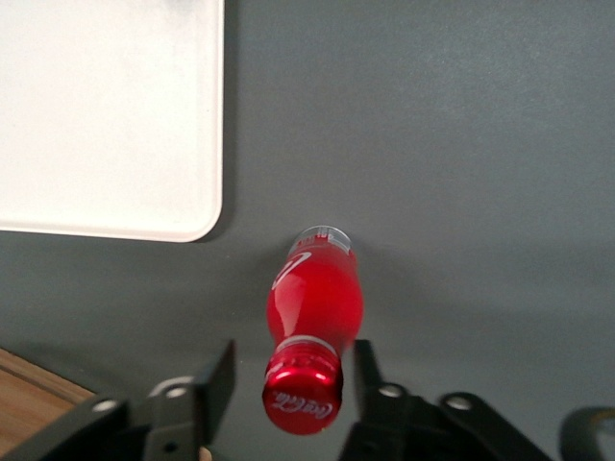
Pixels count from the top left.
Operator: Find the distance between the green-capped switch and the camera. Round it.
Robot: can't see any green-capped switch
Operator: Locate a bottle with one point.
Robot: (317, 298)
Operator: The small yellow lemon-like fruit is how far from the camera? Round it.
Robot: not in this picture
